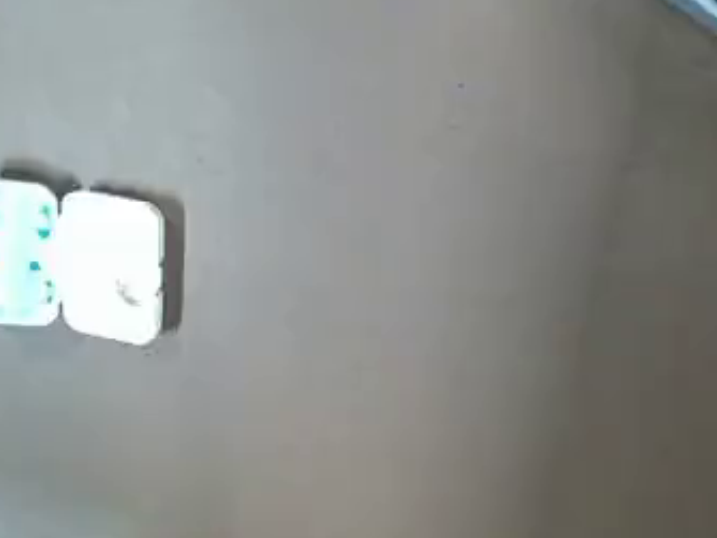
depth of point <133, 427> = 27.9in.
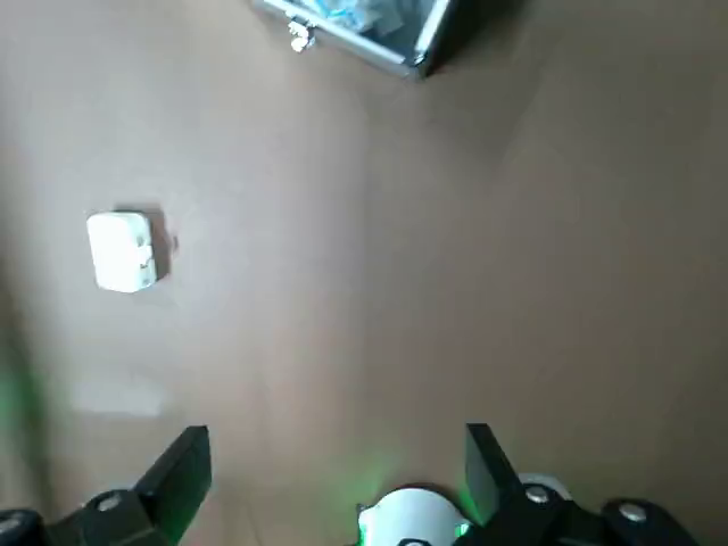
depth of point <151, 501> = 4.2in.
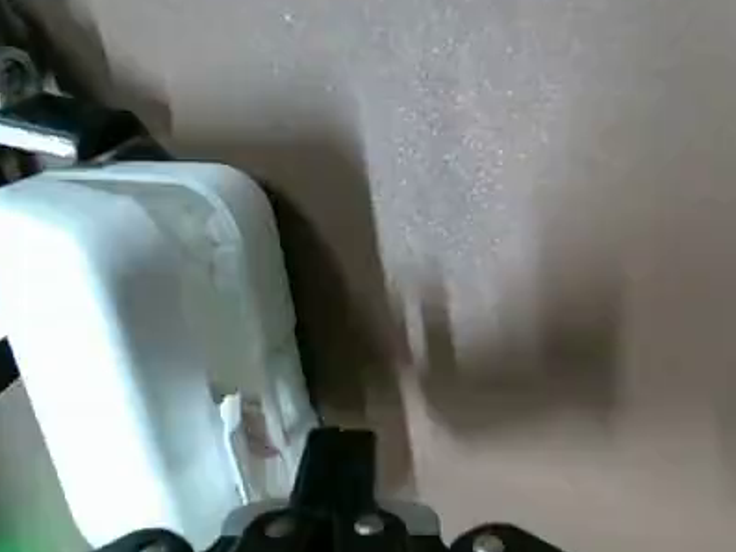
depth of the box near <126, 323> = 5.9in.
